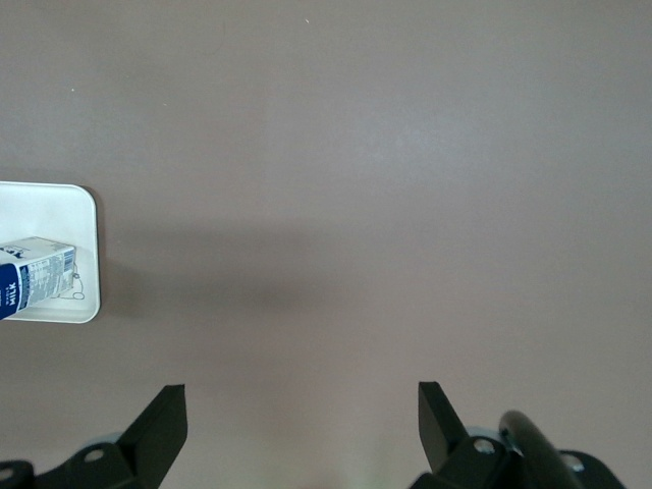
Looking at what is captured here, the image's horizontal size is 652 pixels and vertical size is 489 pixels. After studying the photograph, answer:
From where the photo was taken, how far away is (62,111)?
58.1 centimetres

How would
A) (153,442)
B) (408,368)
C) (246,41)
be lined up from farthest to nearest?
1. (408,368)
2. (246,41)
3. (153,442)

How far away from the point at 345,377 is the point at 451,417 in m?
0.54

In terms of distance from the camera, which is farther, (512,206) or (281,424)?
(281,424)

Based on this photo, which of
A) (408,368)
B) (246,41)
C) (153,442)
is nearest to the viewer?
(153,442)

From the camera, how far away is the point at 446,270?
1.979 ft

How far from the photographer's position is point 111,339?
63.7 centimetres

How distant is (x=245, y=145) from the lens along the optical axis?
58.1 centimetres

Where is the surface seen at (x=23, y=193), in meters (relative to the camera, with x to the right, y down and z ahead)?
(-0.466, -0.081, 0.598)

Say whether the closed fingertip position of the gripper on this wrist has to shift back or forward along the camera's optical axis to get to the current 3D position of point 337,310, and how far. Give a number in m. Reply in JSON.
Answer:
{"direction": "forward", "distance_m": 0.454}

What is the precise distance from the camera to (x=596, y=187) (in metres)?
0.58

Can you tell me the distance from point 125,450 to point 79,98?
24.55 inches

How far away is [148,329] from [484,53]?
2.156ft

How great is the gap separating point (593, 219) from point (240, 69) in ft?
1.85

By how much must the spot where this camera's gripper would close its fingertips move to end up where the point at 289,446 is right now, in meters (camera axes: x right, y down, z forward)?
(-0.054, 0.278, 0.495)

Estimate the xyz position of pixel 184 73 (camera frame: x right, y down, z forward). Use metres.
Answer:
(-0.208, -0.250, 0.568)

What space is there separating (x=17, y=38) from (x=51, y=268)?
336 mm

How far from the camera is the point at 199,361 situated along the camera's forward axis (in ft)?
2.09

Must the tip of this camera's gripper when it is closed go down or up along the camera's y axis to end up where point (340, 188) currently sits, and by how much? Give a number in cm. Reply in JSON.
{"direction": "up", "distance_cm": 14.5}

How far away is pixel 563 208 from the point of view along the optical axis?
58.3cm

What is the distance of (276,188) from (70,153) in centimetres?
31.7

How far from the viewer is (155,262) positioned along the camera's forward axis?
614mm

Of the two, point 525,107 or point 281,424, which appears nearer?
point 525,107

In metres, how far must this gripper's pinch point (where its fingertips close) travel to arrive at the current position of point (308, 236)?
0.44

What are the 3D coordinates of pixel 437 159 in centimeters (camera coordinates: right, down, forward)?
(16.0, -12.7, 57.7)

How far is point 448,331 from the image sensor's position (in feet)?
2.03

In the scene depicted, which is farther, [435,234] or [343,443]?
[343,443]
